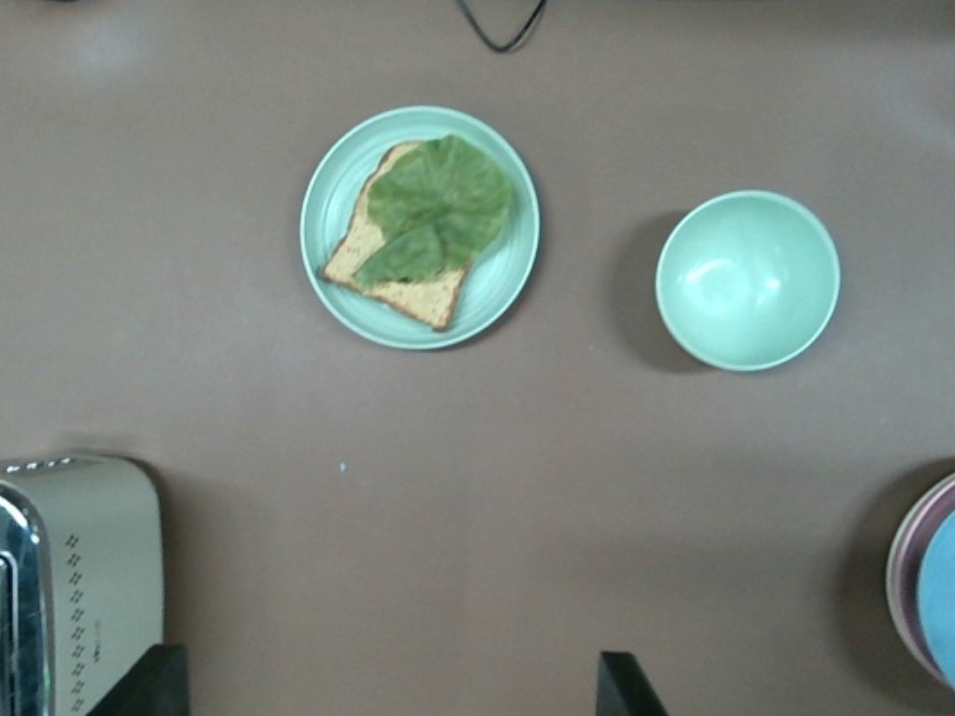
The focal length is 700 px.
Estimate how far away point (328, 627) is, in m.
0.62
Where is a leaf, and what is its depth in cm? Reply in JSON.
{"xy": [421, 226], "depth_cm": 56.3}
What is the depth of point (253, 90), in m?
0.60
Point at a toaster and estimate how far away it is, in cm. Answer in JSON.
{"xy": [20, 598], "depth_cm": 45.5}
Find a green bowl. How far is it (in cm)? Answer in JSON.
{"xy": [748, 278], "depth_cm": 56.0}
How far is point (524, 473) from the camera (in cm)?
59.5
